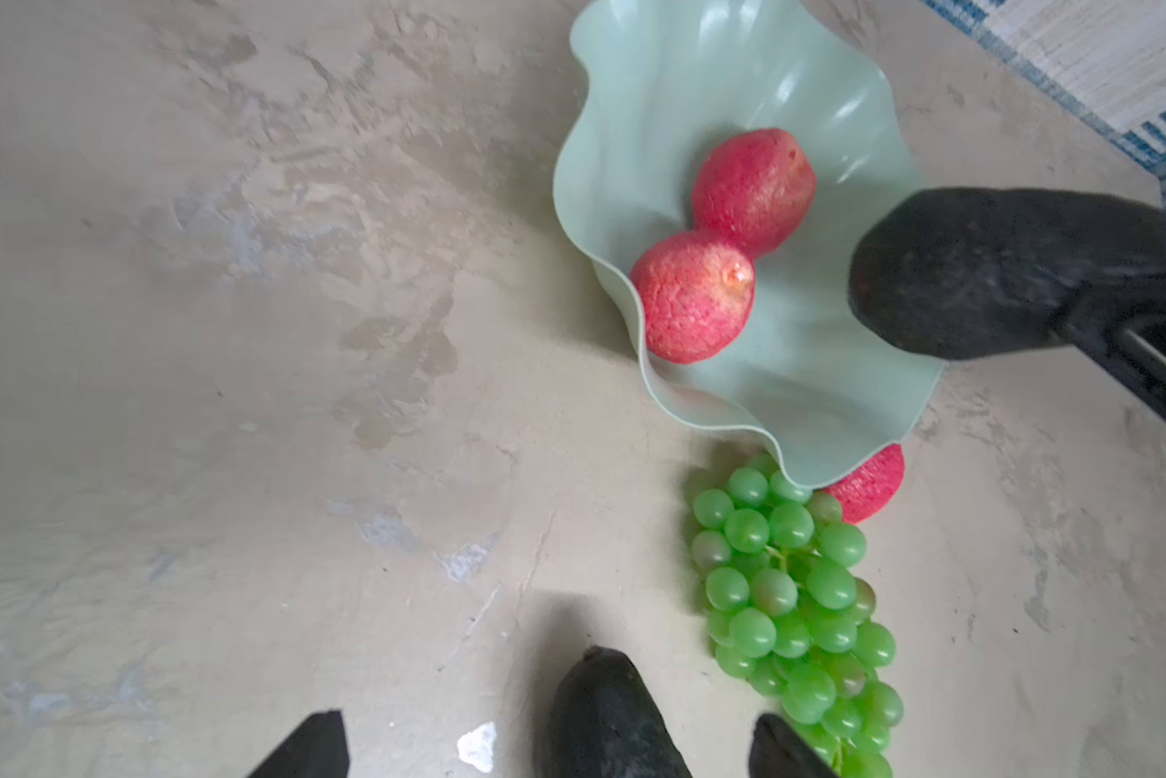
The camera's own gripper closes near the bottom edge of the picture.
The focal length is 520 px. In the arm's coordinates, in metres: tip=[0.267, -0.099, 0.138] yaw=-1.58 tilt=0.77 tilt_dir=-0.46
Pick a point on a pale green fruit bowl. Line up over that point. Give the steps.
Pale green fruit bowl: at (699, 68)
Spot straight below the gripper: (417, 653)
Gap right in the image ≈ 0.122 m
Gap up in the image ≈ 0.261 m
Image right, in the arm's axes = (cos(yaw), sin(yaw)) = (cos(-1.58), sin(-1.58)) = (-0.009, -1.000)
Image up, in the arm's axes = (-sin(yaw), cos(yaw)) = (1.000, -0.009)
Move = gap right × image right + gap up × image up = 0.122 × (-0.009, -1.000) + 0.261 × (1.000, -0.009) = (0.260, -0.124) m
New position = tip + move = (0.267, -0.099) + (0.260, -0.124) = (0.527, -0.223) m
Length of the move = √(0.260² + (-0.124)²) = 0.288 m
Lined up before moving (within 0.02 m)? 0.288 ≥ 0.02, so no
